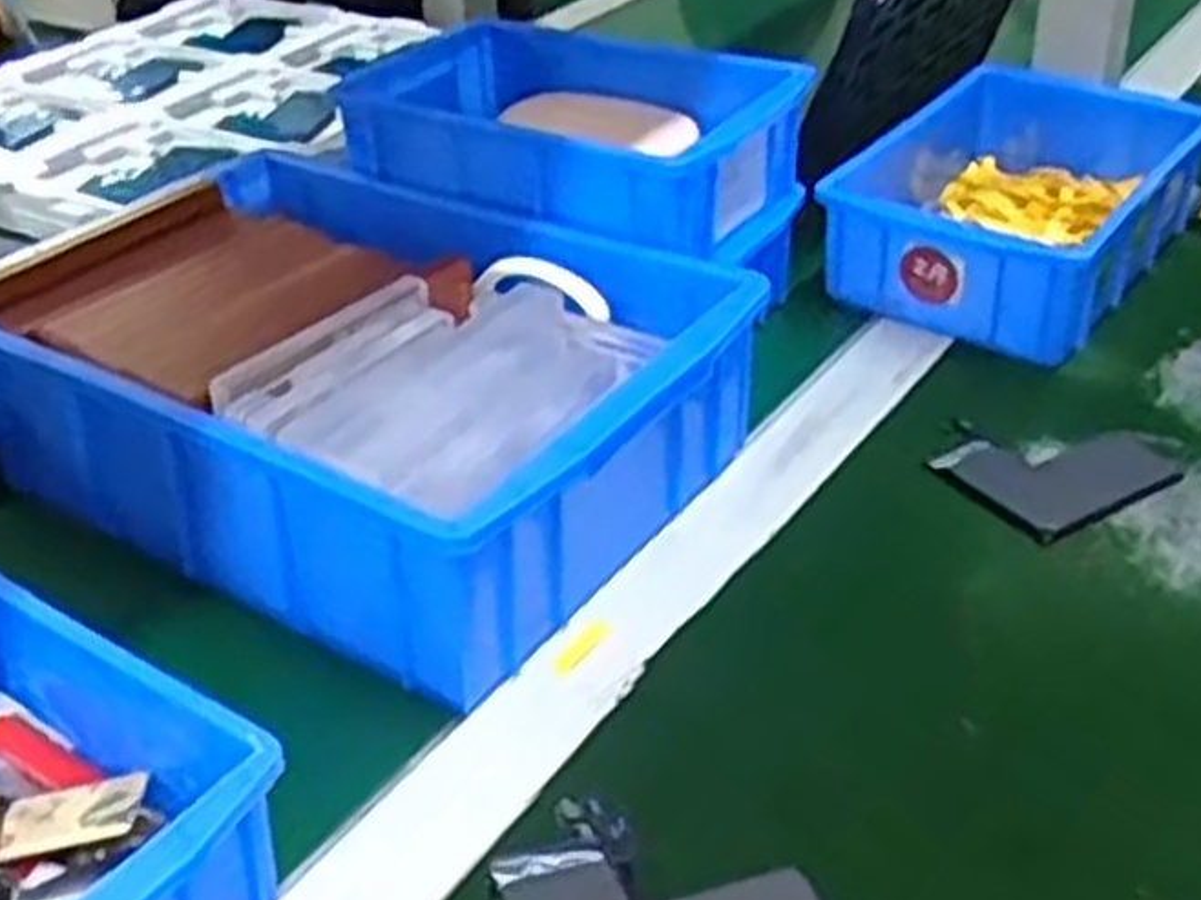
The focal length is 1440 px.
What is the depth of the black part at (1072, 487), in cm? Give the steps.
Endpoints: (936, 473), (1175, 462)
True span ~ 10.4 cm
Span in pixels = sqrt((1175 - 936)**2 + (473 - 462)**2) = 239 px
Depth = focal length * true span / span in pixels = 1440 * 10.4 / 239 = 62.7 cm
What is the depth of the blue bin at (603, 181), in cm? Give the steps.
Endpoints: (342, 123), (802, 187)
True span ~ 22.5 cm
Span in pixels = sqrt((802 - 342)**2 + (187 - 123)**2) = 464 px
Depth = focal length * true span / span in pixels = 1440 * 22.5 / 464 = 69.8 cm
